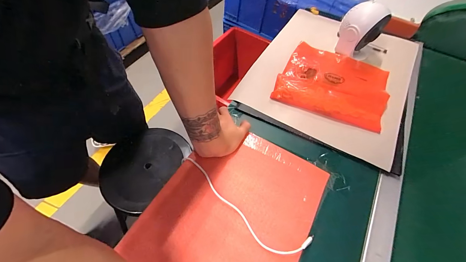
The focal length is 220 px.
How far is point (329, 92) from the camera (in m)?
0.533
